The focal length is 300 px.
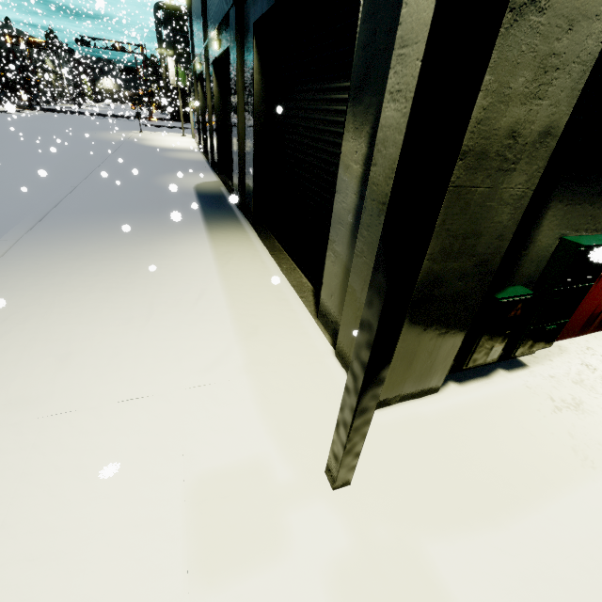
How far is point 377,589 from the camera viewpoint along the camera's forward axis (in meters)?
2.07

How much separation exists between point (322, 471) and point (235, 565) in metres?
0.95

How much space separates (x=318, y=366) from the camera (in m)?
3.88

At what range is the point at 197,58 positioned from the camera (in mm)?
16422

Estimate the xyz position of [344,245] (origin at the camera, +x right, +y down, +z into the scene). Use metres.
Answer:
(0.57, -0.73, 3.92)

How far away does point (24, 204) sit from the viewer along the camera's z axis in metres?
9.03

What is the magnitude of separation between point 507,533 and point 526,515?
0.28 metres

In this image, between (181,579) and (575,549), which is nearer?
(181,579)

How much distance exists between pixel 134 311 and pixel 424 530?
441cm

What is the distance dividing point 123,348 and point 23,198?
9516 mm

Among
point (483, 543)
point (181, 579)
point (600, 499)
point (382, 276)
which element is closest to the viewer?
point (382, 276)

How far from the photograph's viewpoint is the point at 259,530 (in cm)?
231

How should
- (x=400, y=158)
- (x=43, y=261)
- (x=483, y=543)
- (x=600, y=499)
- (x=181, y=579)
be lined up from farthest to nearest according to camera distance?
(x=43, y=261)
(x=600, y=499)
(x=483, y=543)
(x=181, y=579)
(x=400, y=158)

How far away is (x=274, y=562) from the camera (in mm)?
2148

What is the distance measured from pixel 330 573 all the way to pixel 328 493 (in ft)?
1.74

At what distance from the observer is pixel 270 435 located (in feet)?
9.81

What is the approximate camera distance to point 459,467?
113 inches

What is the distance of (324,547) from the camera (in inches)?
88.4

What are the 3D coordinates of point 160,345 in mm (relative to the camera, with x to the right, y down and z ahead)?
(-1844, 586, 3947)

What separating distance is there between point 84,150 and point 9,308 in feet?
62.4

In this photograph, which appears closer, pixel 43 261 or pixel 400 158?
pixel 400 158

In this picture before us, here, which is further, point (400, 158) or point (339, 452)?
point (339, 452)

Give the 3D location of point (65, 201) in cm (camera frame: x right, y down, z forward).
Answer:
(-685, -288, 875)
